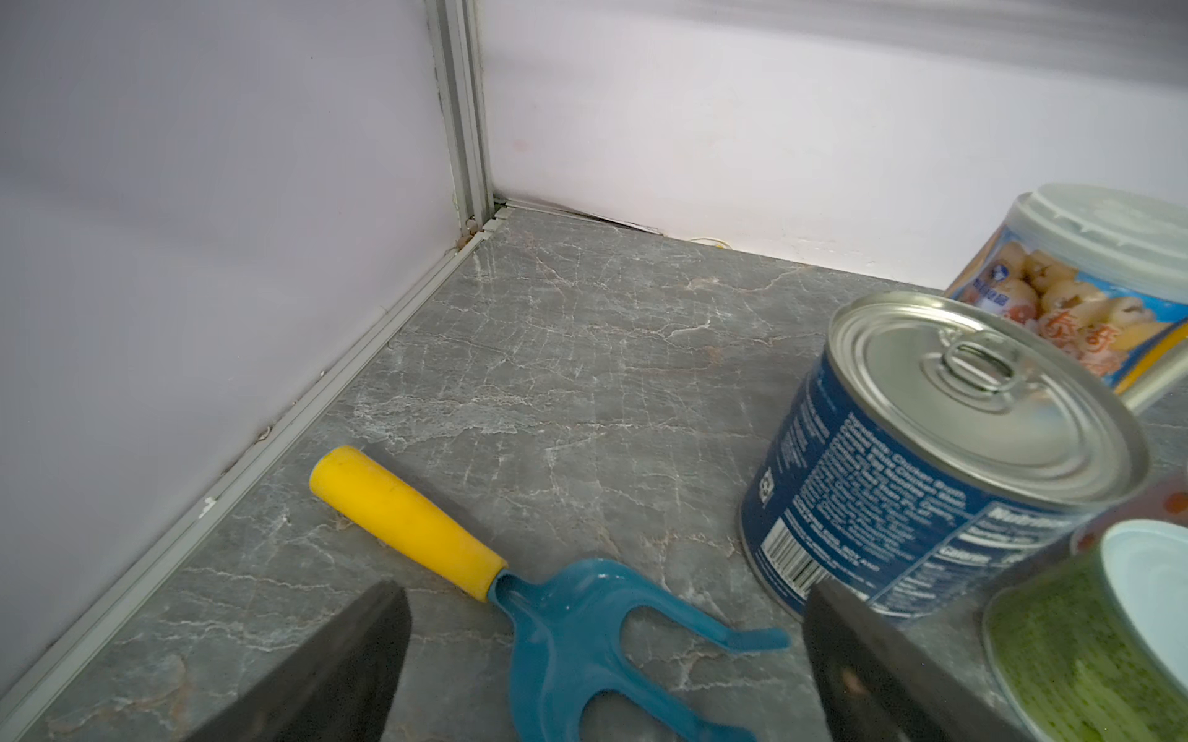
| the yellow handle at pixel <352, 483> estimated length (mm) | 98 |
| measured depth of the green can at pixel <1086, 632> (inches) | 6 |
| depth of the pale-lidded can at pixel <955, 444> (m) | 0.11 |
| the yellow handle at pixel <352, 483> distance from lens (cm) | 19 |
